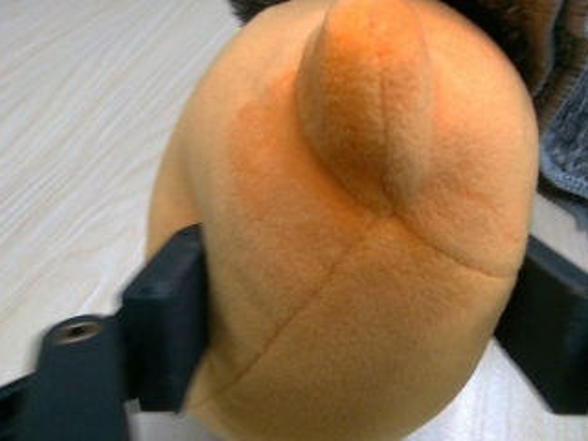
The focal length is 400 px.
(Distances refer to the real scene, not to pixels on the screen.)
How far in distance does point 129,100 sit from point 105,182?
0.282ft

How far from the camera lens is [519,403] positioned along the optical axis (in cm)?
15.0

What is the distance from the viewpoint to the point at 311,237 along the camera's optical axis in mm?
65

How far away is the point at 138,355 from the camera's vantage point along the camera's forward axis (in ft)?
0.226

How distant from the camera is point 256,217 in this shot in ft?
0.222

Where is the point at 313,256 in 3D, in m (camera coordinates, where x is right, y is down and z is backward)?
(0.003, 0.006, -0.065)

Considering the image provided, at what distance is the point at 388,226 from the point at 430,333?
0.065 feet

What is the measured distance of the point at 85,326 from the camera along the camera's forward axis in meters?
0.065

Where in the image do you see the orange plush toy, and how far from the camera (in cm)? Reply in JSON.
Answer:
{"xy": [355, 228], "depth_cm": 6.3}

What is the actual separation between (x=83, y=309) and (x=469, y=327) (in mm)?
170

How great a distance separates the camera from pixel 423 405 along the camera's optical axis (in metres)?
0.074

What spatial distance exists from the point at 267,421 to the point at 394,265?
0.041 m

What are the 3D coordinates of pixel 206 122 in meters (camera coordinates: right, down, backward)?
(-0.016, -0.018, -0.075)

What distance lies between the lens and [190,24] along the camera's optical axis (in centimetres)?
37.4

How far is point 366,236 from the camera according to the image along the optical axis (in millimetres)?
63
